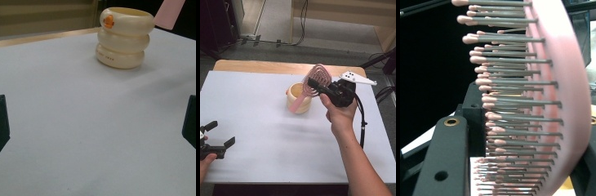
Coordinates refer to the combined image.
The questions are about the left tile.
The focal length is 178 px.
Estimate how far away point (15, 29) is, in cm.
150.6
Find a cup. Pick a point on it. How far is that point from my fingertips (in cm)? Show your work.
Where the fingertips would meet: pixel (92, 101), depth: about 11.2 cm
Cup: pixel (124, 37), depth: about 31.9 cm
Forward = object depth - fingertip depth = 31.9 - 11.2 = 20.7 cm
Right of the fingertips: about 7.6 cm
Down from the fingertips: about -11.0 cm
Total distance = sqrt(forward^2 + right^2 + down^2) = sqrt(20.7^2 + 7.6^2 + (-11.0)^2) = 24.6 cm
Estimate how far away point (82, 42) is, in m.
0.47
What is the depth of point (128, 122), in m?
0.23
